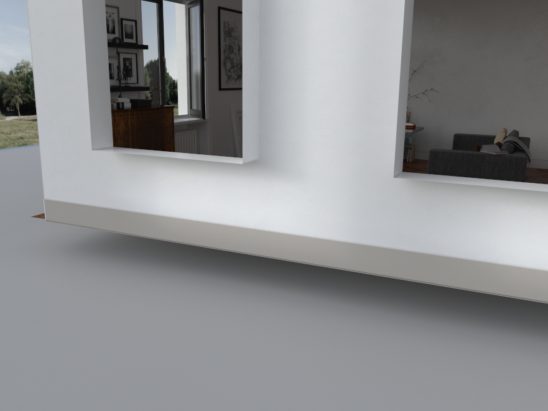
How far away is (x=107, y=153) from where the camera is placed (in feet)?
18.4

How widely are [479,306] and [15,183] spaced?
27.7 ft

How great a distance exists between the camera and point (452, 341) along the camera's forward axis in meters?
4.30

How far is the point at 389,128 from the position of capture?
4.34 metres

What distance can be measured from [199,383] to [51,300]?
2040 millimetres

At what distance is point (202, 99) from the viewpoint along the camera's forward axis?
325 inches

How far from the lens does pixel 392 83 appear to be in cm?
425

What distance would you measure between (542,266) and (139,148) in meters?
4.42

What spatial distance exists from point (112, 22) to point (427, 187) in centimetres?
451

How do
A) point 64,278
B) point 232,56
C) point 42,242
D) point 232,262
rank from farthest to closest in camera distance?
point 232,56 → point 42,242 → point 232,262 → point 64,278

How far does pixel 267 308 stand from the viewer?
488cm

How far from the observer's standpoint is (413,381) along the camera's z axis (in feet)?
12.2

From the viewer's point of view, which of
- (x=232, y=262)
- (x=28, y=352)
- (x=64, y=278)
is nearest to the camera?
(x=28, y=352)

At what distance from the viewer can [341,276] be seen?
5677 mm

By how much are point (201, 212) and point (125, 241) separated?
1.91m

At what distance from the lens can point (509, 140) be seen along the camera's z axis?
24.9 feet

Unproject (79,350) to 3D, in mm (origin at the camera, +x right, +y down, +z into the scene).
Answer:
(-1440, 1076, 4117)

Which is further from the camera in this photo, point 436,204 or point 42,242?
point 42,242

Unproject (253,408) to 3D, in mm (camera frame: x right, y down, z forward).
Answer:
(-127, 1258, 3419)

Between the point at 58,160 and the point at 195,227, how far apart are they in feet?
5.88

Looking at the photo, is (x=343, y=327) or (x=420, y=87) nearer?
(x=343, y=327)

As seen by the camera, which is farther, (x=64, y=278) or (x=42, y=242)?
(x=42, y=242)

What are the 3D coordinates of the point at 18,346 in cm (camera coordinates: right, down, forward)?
(-191, 106, 417)
